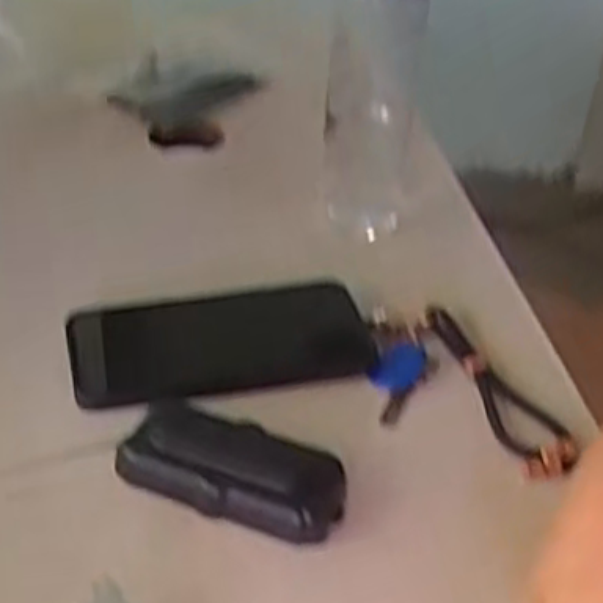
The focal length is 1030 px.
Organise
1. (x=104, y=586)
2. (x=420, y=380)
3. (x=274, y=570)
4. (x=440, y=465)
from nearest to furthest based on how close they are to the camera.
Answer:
(x=104, y=586) < (x=274, y=570) < (x=440, y=465) < (x=420, y=380)

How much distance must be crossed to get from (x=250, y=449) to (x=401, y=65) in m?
0.271

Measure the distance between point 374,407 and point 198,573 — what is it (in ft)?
0.456

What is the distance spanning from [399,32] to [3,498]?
0.348 meters

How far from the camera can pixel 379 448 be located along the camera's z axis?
523 mm

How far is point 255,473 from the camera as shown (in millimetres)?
479

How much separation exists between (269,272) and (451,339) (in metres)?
0.282

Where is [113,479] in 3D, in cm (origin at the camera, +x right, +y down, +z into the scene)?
(-9.2, 8.7, 50.0)

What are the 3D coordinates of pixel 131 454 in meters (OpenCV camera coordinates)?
(-0.082, 0.074, 0.493)

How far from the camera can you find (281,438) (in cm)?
50.9

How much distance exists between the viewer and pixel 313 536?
0.472 meters

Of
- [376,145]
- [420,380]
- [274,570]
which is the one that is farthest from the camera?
[376,145]

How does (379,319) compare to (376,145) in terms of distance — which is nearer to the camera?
(379,319)

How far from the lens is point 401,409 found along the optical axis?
1.807 ft

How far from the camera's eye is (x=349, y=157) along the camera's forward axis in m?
0.700

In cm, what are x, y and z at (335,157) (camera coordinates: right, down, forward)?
(2.3, -9.7, 69.9)

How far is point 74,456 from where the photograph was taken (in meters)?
0.516

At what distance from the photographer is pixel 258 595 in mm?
453

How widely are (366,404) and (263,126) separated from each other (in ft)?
1.265

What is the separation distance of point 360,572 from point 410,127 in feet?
1.029

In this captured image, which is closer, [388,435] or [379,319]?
[388,435]

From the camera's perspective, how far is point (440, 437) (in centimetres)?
53.3
